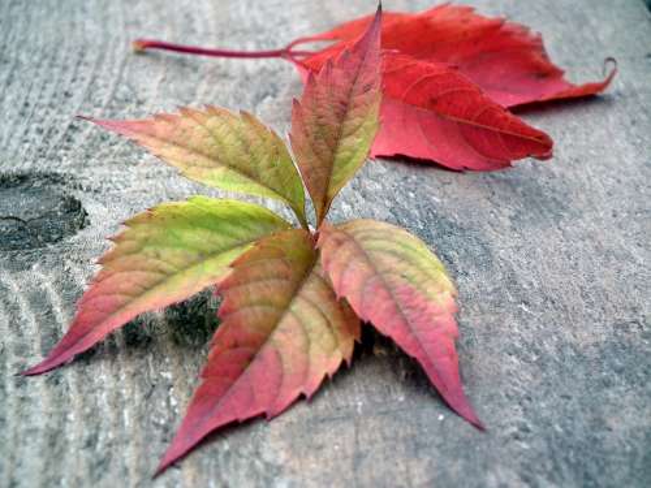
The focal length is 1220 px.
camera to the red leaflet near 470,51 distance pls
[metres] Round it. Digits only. 0.31
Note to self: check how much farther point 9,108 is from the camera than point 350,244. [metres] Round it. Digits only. 0.07
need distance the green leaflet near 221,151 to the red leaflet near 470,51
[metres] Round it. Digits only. 0.09
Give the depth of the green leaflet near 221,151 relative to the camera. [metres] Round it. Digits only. 0.25
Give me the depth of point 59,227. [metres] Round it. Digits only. 0.27
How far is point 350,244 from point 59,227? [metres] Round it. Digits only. 0.07
